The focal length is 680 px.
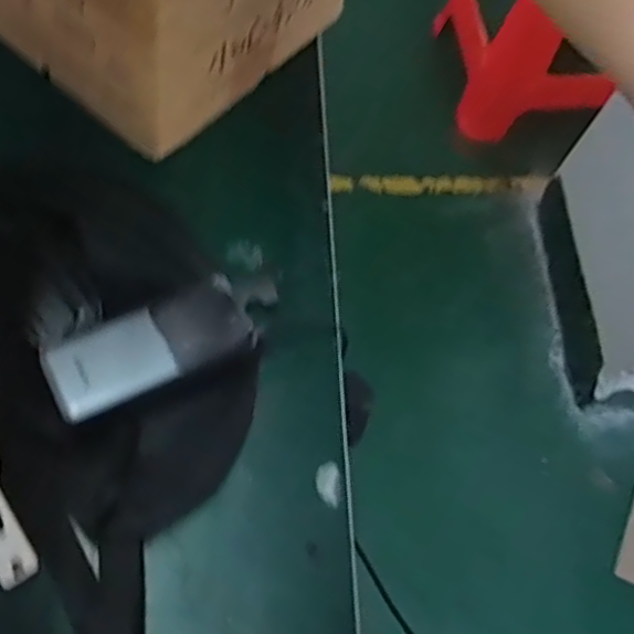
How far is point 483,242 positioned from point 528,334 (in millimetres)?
211

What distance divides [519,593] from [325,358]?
2.910ft

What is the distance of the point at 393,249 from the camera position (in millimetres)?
1487

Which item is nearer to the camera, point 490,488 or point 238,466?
point 238,466

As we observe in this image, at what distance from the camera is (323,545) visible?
429 mm

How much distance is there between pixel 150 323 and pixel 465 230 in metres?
1.19

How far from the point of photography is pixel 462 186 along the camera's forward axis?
1.58 m

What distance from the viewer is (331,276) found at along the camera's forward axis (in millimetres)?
522

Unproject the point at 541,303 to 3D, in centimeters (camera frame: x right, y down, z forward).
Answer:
(40.8, -2.2, 146.6)

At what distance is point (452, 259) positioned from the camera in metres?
1.50

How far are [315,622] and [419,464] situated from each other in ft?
2.95

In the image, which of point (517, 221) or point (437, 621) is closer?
point (437, 621)

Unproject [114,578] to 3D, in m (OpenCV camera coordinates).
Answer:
(-0.122, 0.158, 0.390)

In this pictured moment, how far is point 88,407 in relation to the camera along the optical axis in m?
0.38

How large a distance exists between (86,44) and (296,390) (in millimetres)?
289

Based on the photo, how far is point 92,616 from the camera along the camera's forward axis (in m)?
0.38

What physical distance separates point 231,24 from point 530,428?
1.03 m

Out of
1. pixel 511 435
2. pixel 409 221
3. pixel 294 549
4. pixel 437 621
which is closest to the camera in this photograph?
pixel 294 549

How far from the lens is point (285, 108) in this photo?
0.59 meters

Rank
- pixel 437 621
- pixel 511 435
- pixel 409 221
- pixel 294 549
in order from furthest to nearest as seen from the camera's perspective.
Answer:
pixel 409 221
pixel 511 435
pixel 437 621
pixel 294 549

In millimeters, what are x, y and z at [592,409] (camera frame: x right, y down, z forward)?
(465, 168, 1366)

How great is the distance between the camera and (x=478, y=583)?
47.49 inches

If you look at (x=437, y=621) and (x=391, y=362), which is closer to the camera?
(x=437, y=621)
